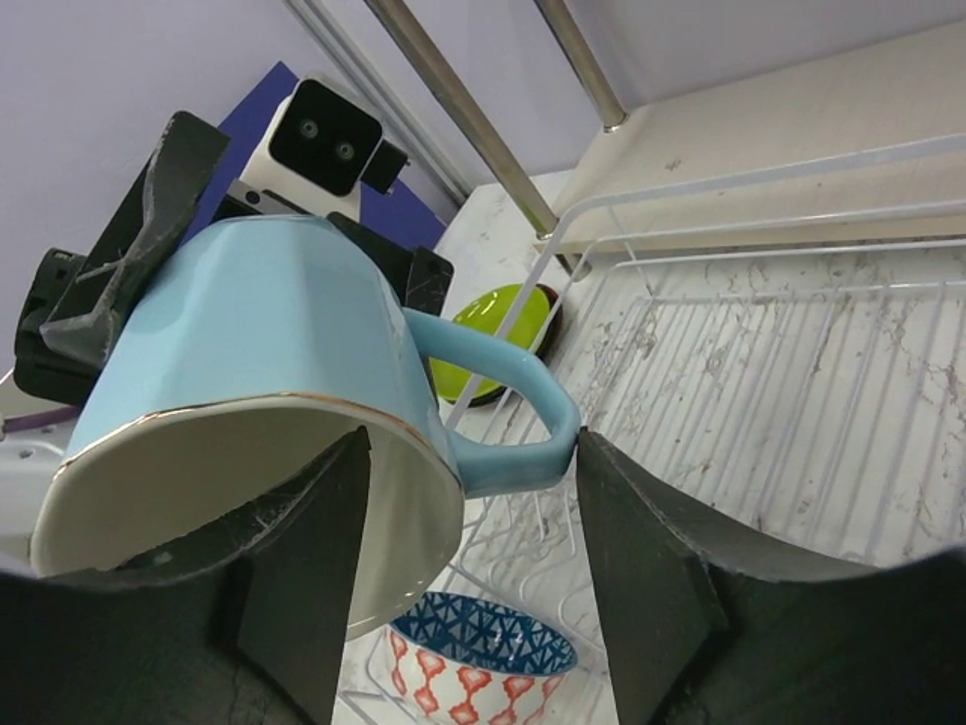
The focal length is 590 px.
Query: Compared with the jaws, is the light blue cup on the left or the right?
Result: left
Query: How far away from the viewer does the small bowl at pixel 471,672 sit?
Result: around 289 mm
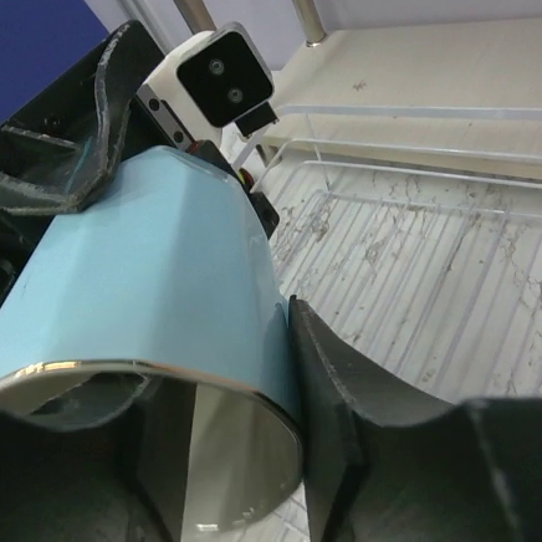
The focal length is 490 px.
Query: Compared with the jaws, is the dish rack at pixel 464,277 on the left or the right?
Result: right
Query: How far away from the viewer does the light blue cup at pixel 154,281 sit?
Result: around 109 mm
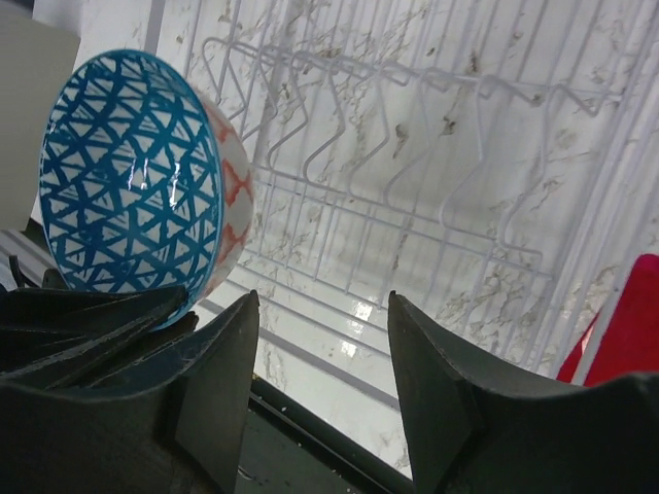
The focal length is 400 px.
Query: Compared with the jaws, is the small bowl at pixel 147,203 on the left or the right?
Result: left
Query: How far away from the viewer does the small bowl sit?
Result: around 215 mm
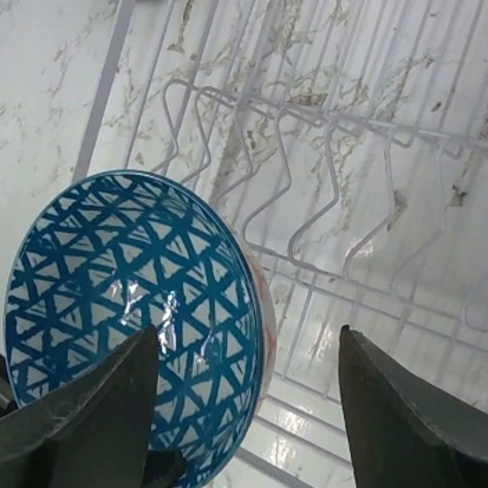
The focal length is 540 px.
Query: Compared with the jaws, is the bowl at pixel 128,253 on the left or the right?
Result: left
Query: How far away from the viewer does the bowl at pixel 128,253 sit?
Result: around 229 mm
